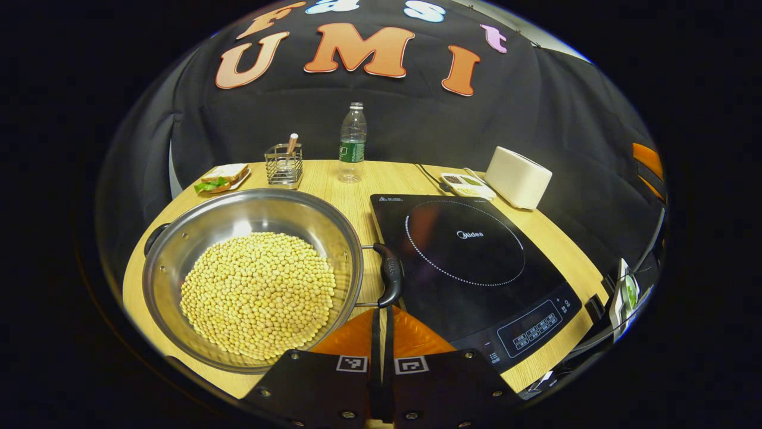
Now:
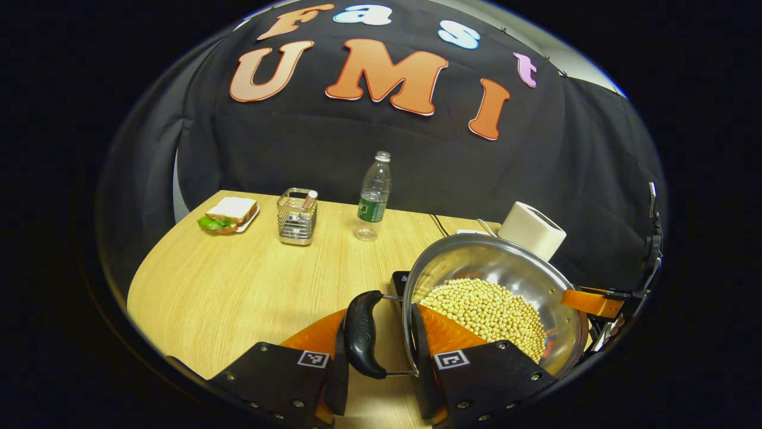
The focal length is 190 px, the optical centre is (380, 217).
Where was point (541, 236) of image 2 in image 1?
[526, 174]
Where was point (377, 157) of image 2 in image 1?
[351, 107]
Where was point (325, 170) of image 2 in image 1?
[308, 134]
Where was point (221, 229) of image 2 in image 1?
[215, 189]
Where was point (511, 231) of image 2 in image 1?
[495, 175]
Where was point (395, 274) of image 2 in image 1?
[374, 197]
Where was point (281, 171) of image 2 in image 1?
[267, 142]
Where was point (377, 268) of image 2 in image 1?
[360, 202]
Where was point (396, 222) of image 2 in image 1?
[379, 169]
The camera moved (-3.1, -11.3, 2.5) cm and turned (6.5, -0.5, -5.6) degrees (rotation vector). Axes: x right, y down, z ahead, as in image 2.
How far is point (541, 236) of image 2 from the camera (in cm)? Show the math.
Same point in image 1: (526, 174)
Lens distortion: too large to triangulate
Estimated depth ~ 39.3 cm
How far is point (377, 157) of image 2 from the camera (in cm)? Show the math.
Same point in image 1: (351, 107)
Lens distortion: too large to triangulate
Estimated depth ~ 38.2 cm
